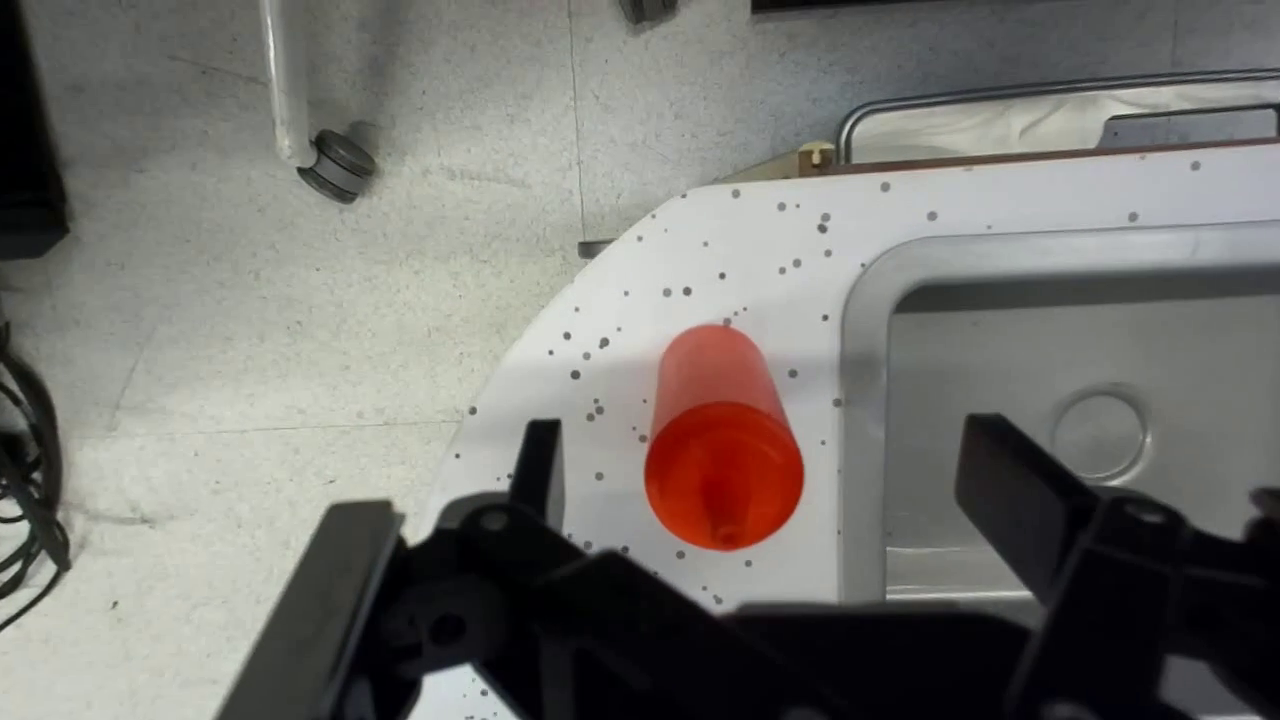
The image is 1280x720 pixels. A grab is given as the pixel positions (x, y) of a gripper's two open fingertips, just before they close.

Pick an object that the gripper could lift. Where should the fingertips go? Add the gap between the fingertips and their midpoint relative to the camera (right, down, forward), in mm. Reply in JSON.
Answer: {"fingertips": [[602, 463], [827, 409]], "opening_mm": 56, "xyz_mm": [18, 18, 177]}

